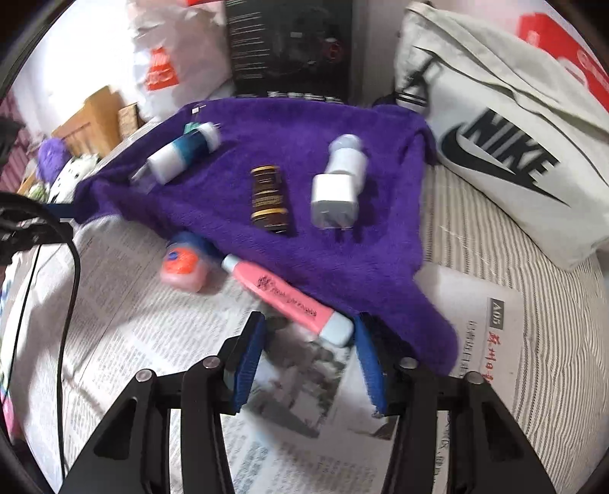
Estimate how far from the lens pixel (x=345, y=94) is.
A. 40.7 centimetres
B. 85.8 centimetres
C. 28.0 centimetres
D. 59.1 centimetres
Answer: C.
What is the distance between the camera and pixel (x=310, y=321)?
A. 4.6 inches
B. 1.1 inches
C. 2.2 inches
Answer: A.
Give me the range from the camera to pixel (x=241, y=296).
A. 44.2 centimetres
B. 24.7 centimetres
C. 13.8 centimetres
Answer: C.
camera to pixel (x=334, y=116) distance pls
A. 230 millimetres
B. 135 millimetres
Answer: A.
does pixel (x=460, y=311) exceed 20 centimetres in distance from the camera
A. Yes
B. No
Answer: B.
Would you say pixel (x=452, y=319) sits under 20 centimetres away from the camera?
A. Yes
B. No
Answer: A.
